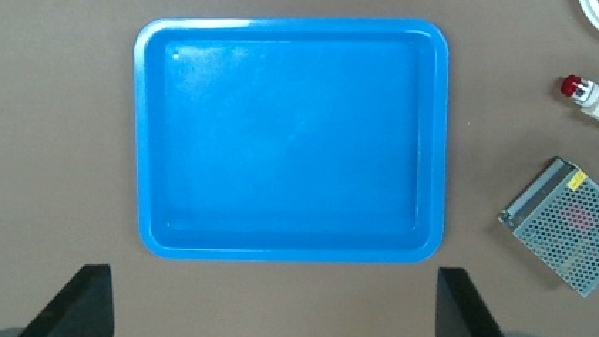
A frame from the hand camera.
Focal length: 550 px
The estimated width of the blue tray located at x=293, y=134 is 331 mm.
